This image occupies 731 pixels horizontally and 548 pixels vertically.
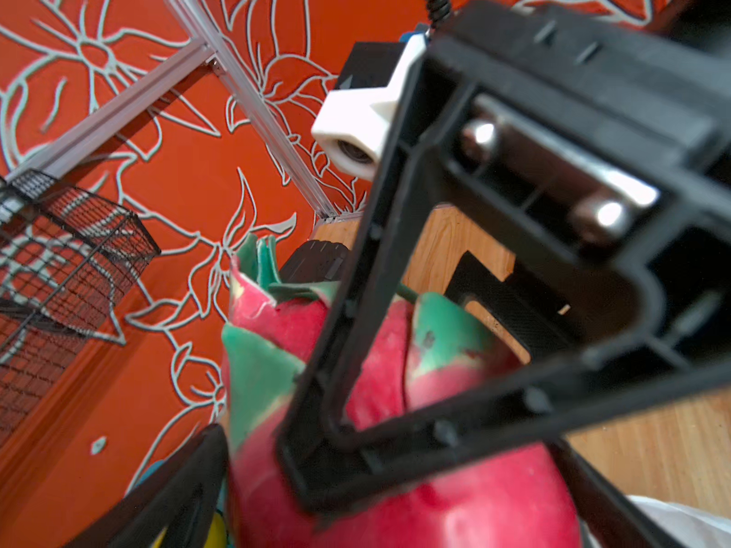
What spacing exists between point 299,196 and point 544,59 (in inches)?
30.05

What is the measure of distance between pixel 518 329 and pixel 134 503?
13.5 centimetres

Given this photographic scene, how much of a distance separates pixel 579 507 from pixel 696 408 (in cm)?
33.0

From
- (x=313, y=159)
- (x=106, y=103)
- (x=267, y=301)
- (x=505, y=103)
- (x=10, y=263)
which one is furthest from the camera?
(x=313, y=159)

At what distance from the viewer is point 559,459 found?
0.260 ft

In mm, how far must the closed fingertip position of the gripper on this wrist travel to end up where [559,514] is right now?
49

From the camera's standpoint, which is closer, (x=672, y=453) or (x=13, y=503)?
(x=672, y=453)

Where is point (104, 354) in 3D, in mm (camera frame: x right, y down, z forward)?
(-368, 106, 450)

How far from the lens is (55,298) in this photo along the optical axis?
40.1 centimetres

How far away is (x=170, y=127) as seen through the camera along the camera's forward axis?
20.49 inches

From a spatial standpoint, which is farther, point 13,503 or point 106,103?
point 106,103

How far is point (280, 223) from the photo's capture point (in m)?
0.719

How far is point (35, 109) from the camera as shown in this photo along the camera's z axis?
15.28 inches

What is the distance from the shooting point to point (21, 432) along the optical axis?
385 millimetres

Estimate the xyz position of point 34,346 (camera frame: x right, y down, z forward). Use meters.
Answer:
(-0.400, 0.082, 0.388)

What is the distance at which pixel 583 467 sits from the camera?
0.074m

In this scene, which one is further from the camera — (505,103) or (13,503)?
(13,503)

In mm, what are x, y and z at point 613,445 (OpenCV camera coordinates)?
(235, 151, 289)

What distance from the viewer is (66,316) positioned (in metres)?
0.410

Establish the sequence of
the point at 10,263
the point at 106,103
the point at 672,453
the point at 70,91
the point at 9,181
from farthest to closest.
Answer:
the point at 106,103 > the point at 70,91 > the point at 10,263 > the point at 9,181 > the point at 672,453

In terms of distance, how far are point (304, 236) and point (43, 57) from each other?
1.619 feet

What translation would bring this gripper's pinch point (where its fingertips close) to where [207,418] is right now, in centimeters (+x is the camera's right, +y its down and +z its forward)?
(-28.3, 19.2, 47.1)

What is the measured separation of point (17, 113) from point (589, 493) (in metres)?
0.601

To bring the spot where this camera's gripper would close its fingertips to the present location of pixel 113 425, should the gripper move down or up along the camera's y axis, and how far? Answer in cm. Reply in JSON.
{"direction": "down", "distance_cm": 15.3}

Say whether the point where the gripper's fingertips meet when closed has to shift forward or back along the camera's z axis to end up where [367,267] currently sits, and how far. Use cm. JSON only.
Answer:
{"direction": "back", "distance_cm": 3.4}

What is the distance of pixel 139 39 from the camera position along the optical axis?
47.9 cm

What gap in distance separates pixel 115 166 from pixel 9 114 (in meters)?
0.106
